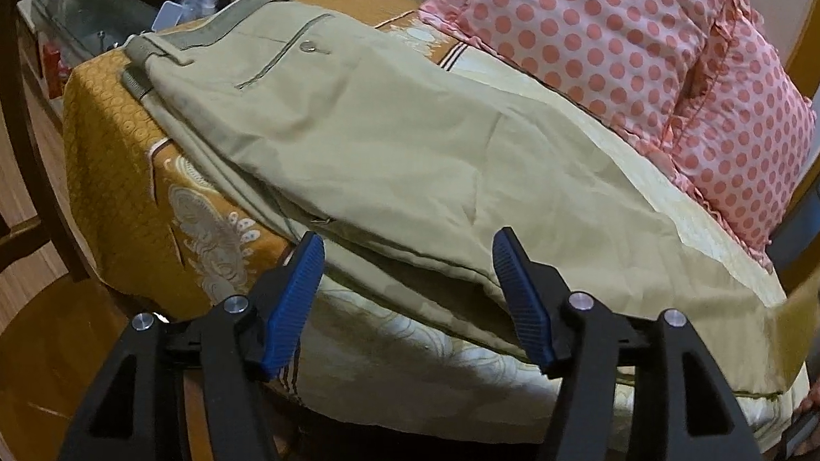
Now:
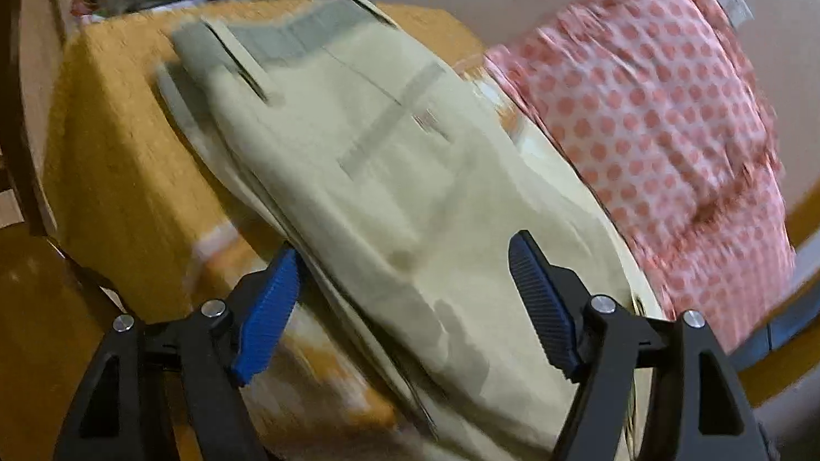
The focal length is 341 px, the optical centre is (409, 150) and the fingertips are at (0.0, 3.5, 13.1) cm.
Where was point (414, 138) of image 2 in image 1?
[296, 59]
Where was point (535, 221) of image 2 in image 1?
[441, 100]
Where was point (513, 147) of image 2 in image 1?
[426, 60]
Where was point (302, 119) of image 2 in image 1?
[212, 70]
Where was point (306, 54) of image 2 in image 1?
[219, 37]
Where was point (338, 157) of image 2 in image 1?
[237, 84]
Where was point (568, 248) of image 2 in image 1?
[490, 117]
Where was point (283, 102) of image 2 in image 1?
[195, 63]
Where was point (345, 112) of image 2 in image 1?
[247, 62]
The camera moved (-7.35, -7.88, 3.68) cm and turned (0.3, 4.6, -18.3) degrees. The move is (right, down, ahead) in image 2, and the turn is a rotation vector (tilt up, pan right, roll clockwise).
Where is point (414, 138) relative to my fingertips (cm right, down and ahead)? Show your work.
Same point in image 1: (296, 59)
Lens distortion: too large to triangulate
Estimated depth ≈ 17.8 cm
Right of the camera = (x − centre x) × depth ÷ focal length = (414 − 409) × 17.8 ÷ 341 = 0.3 cm
Down from the camera = (y − centre y) × depth ÷ focal length = (138 − 150) × 17.8 ÷ 341 = -0.6 cm
From the fingertips = (right, down, depth) − fingertips = (0.3, -0.6, 17.8) − (0.0, 3.5, 13.1) = (0.3, -4.1, 4.7) cm
Between the fingers? no
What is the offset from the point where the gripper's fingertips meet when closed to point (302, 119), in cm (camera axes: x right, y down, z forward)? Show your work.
Same point in image 1: (212, 70)
Lens distortion: too large to triangulate
Estimated depth ≈ 14.2 cm
Right of the camera ≈ -4.6 cm
Down from the camera ≈ -1.4 cm
From the fingertips = (right, down, depth) − fingertips = (-4.6, -1.4, 14.2) − (0.0, 3.5, 13.1) = (-4.6, -4.9, 1.1) cm
Between the fingers? no
